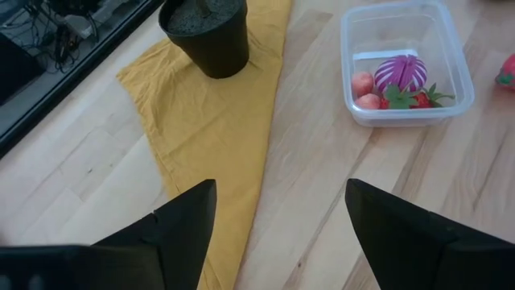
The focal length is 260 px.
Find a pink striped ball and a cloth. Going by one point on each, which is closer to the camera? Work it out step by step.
Pink striped ball: at (403, 69), depth ~ 29.0 cm
Cloth: at (206, 115), depth ~ 37.2 cm
Comparison: 29.0 < 37.2
Closer: pink striped ball
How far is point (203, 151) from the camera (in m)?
0.344
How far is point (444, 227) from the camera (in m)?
0.064
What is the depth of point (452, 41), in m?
0.283
